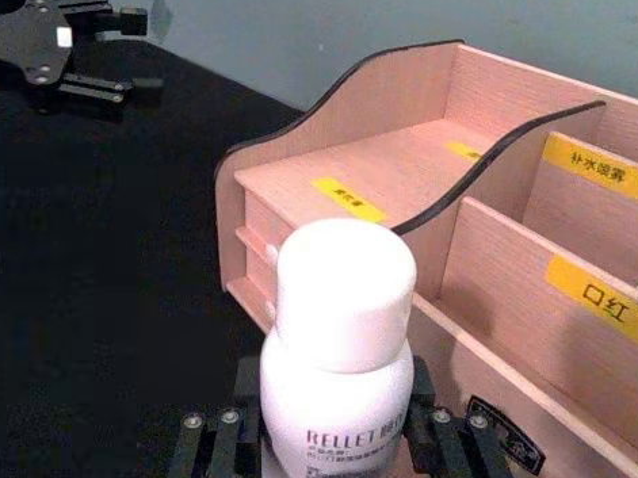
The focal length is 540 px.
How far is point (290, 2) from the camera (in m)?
0.573
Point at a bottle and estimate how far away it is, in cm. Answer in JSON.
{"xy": [335, 364], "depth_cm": 12.1}
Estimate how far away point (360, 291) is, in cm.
11.4
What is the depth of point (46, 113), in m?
0.326
